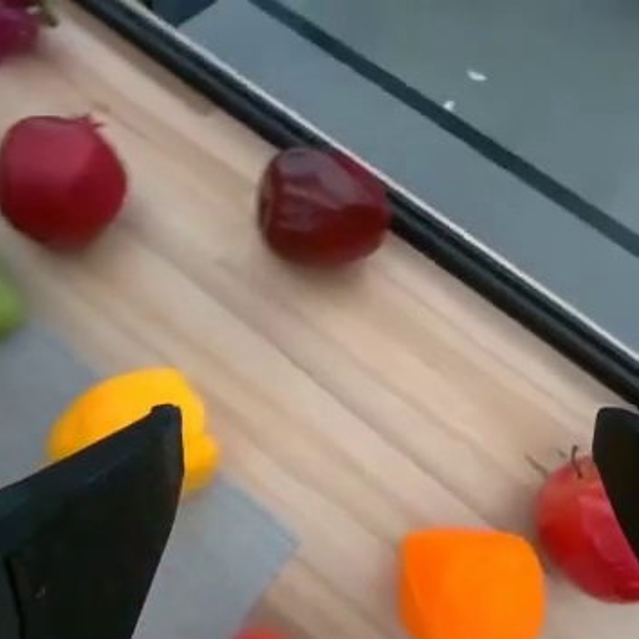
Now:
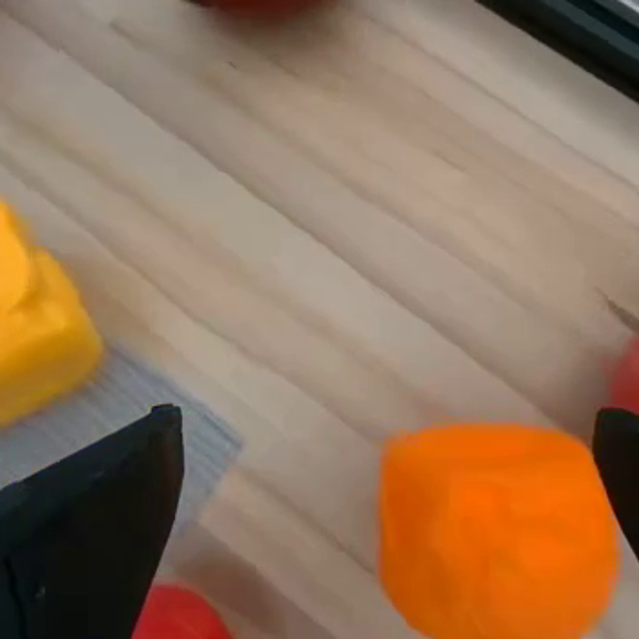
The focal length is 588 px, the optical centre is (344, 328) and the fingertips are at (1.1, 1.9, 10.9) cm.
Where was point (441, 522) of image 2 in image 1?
[449, 579]
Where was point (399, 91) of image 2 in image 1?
[401, 319]
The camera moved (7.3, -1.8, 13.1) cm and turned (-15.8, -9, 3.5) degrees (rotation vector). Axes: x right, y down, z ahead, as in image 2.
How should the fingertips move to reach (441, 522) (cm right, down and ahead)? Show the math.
In image 1: (449, 579)
Lens distortion: small
Without the rotation = (449, 579) rotated by (15.8, 9, -3.5) degrees = (547, 400)
Shift in y = 400 − 522 = -122 px
Pixels from centre = 400 − 328 = 72 px
Depth = (focal length × move down − pixels from centre × move ahead) / shift = (588 × (-1.8) − 72 × 13.1) / (-122) = (-1058.4 − 943.2) / (-122) = -2001.6 / (-122) = 16.4 cm
Right of the camera = (x − centre x) × depth / focal length = (441 − 344) × 16.4 / 588 = 2.7 cm
Down from the camera = (y − centre y) × depth / focal length = (522 − 328) × 16.4 / 588 = 5.4 cm
From the fingertips = (right, down, depth) − fingertips = (2.7, 5.4, 16.4) − (1.1, 1.9, 10.9) = (1.6, 3.5, 5.5) cm
Would closing now pinch that exact spot? no
